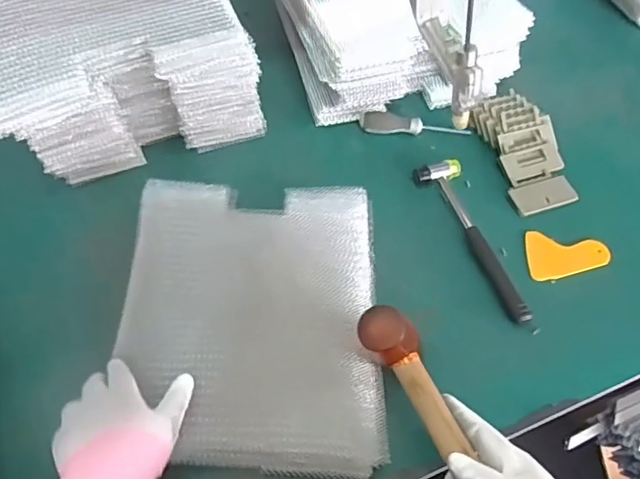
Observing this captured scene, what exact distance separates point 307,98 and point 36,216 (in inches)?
16.23

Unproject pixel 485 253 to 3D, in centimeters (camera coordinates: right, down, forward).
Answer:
(20.3, 1.8, 62.6)

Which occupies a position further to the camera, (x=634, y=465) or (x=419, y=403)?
(x=634, y=465)

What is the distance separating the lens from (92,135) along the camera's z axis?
2.047 ft

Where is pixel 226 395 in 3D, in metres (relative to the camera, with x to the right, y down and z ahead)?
(-0.093, 0.157, 0.504)

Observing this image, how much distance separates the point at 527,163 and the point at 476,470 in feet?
1.471

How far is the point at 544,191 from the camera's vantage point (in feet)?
2.218

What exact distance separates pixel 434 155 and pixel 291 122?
0.213 m

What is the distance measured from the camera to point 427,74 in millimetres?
771

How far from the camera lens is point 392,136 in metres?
0.735

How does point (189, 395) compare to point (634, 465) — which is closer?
point (189, 395)

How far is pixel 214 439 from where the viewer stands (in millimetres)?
470

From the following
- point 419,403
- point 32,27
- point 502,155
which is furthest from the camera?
point 502,155

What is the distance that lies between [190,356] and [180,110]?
0.308 meters

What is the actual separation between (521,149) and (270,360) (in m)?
0.454

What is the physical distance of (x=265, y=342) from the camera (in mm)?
550

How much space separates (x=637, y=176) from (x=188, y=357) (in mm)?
652

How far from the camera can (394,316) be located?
46.7 centimetres

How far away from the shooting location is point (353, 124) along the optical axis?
0.749 m

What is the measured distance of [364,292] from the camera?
23.05 inches

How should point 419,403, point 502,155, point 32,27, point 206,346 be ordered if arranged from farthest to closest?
point 502,155
point 32,27
point 206,346
point 419,403

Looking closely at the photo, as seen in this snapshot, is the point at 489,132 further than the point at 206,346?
Yes

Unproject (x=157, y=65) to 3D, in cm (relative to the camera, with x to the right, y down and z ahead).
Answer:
(-17.6, -18.8, 56.3)
